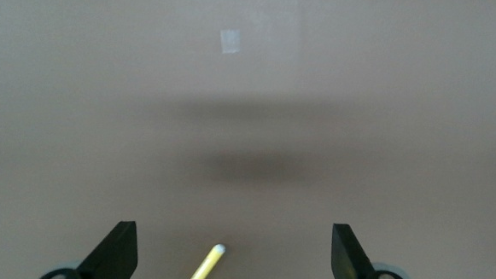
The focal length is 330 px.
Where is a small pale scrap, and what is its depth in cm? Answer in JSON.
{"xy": [230, 35], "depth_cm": 43.9}
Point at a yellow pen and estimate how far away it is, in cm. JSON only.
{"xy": [218, 250], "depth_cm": 48.1}
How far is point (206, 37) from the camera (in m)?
0.440
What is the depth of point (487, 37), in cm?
43.5
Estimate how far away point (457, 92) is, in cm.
44.7
